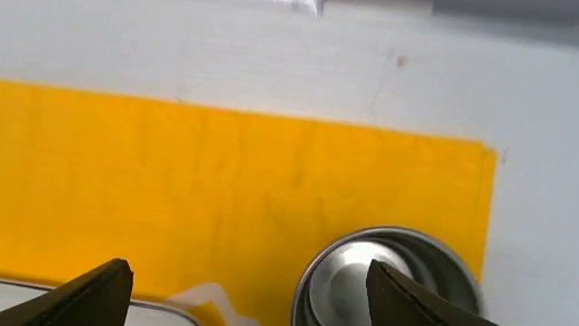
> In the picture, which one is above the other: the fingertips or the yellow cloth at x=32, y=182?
The yellow cloth at x=32, y=182
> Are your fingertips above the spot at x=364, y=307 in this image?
Yes
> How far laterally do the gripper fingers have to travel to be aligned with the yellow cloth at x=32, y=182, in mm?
Left 138 millimeters
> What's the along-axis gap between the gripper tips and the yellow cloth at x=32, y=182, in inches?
4.2 inches
